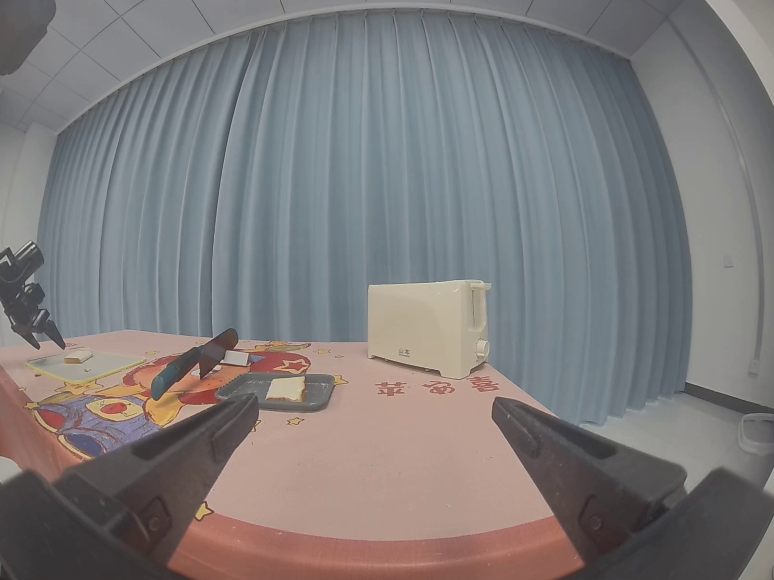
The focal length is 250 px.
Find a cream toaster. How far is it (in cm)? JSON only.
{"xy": [423, 324], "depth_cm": 42.6}
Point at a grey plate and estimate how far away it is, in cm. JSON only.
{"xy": [256, 383], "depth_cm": 36.1}
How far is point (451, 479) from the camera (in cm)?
16.2
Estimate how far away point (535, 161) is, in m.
1.18
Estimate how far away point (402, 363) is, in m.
0.48
